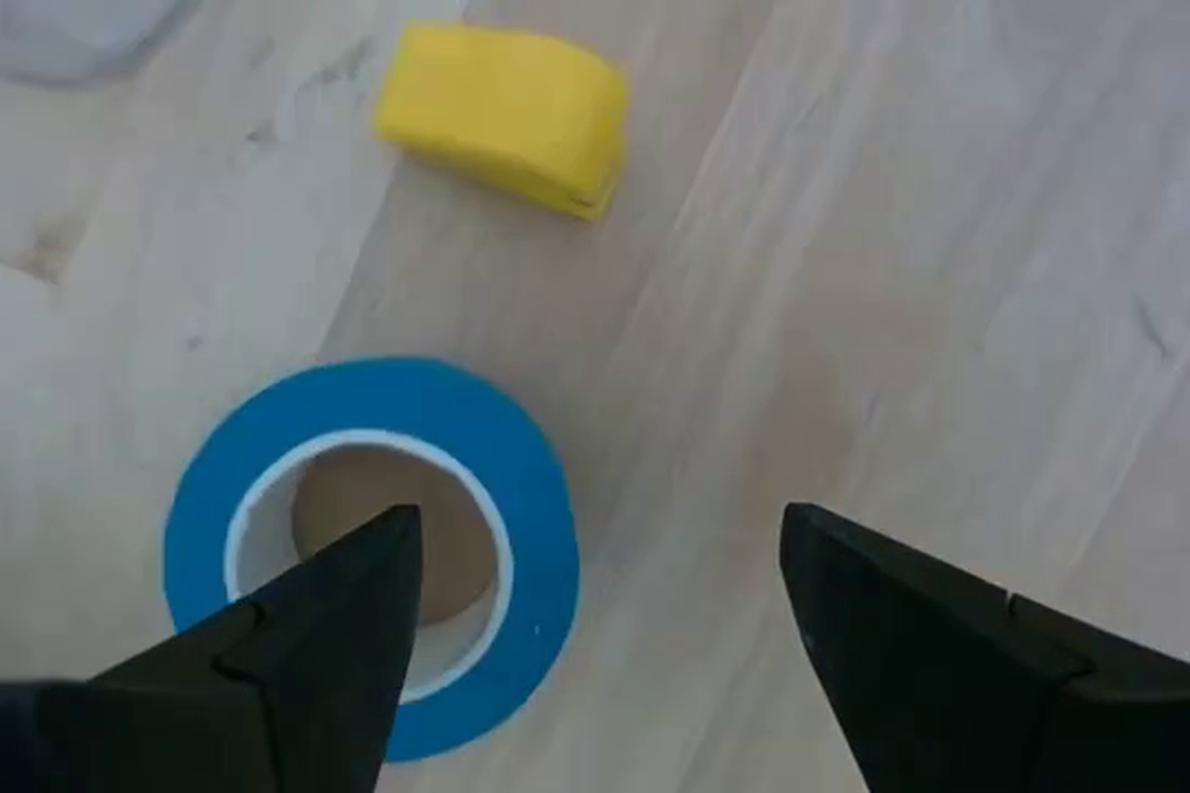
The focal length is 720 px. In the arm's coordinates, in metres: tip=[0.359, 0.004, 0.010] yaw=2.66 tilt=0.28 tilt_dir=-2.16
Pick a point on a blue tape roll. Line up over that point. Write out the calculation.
Blue tape roll: pixel (541, 553)
Where the gripper would land: (588, 507)
Offset right in the picture ≈ -0.009 m
Offset up in the picture ≈ -0.002 m
Picture right, in the arm's axes = (cos(yaw), sin(yaw)) = (cos(2.66), sin(2.66)) = (-0.886, 0.463)
Picture up, in the arm's axes = (-sin(yaw), cos(yaw)) = (-0.463, -0.886)
Move = offset right * picture right + offset up * picture up = -0.009 * (-0.886, 0.463) + (-0.002) * (-0.463, -0.886) = (0.009, -0.002) m
Target = tip + move = (0.359, 0.004) + (0.009, -0.002) = (0.368, 0.002) m
Distance to move = sqrt(0.009^2 + (-0.002)^2) = 0.009 m
Lined up before the move (within 0.02 m)? 0.009 < 0.02, so yes
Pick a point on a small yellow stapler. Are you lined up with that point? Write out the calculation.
Small yellow stapler: pixel (499, 117)
Where the gripper would land: (588, 507)
Offset right in the picture ≈ -0.014 m
Offset up in the picture ≈ 0.058 m
Picture right, in the arm's axes = (cos(yaw), sin(yaw)) = (cos(2.66), sin(2.66)) = (-0.886, 0.463)
Picture up, in the arm's axes = (-sin(yaw), cos(yaw)) = (-0.463, -0.886)
Move = offset right * picture right + offset up * picture up = -0.014 * (-0.886, 0.463) + 0.058 * (-0.463, -0.886) = (-0.014, -0.058) m
Target = tip + move = (0.359, 0.004) + (-0.014, -0.058) = (0.345, -0.054) m
Distance to move = sqrt((-0.014)^2 + (-0.058)^2) = 0.060 m
Lined up (within 0.02 m)? 0.060 >= 0.02, so no
